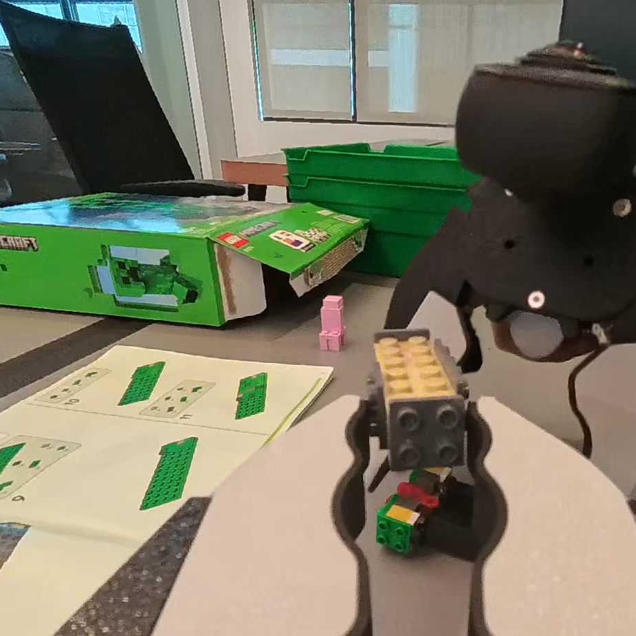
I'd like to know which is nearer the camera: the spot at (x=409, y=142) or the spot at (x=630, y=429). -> Of the spot at (x=409, y=142) and the spot at (x=630, y=429), the lower depth value goes to the spot at (x=630, y=429).
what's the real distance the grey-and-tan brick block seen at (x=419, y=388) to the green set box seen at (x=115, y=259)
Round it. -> The green set box seen at (x=115, y=259) lies at a distance from the grey-and-tan brick block seen at (x=419, y=388) of about 46 cm.
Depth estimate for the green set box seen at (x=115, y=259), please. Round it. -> The camera sees the green set box seen at (x=115, y=259) at a depth of 53 cm.
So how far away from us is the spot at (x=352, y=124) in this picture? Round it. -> The camera depth at the spot at (x=352, y=124) is 444 cm.
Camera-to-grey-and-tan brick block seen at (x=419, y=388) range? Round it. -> Judging by eye, the grey-and-tan brick block seen at (x=419, y=388) is 12 cm from the camera.
